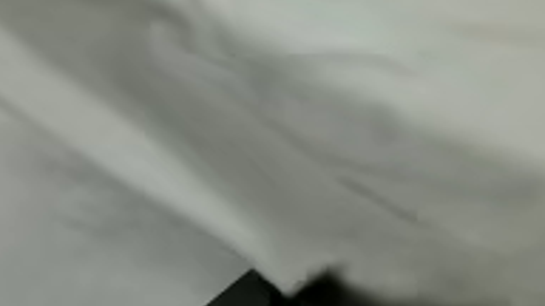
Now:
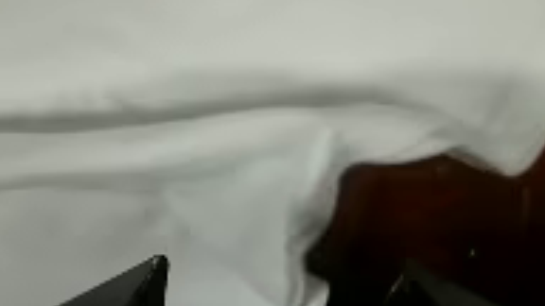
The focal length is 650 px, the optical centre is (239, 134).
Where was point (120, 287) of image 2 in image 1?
on the gripper
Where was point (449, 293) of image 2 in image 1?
on the gripper
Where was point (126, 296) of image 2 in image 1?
on the gripper
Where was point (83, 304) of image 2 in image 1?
on the gripper
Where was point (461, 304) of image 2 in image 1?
on the gripper
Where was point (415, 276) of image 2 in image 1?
on the gripper
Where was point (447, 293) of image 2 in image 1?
on the gripper
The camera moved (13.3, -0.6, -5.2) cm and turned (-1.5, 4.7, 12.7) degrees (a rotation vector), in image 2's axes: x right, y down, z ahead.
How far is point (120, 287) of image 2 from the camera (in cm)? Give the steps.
Match in image 1: it moves with the camera, so can't triangulate
Depth by eye ~ 14.0 cm
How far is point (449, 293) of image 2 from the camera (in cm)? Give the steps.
Match in image 1: it moves with the camera, so can't triangulate
Depth by eye ~ 13.7 cm
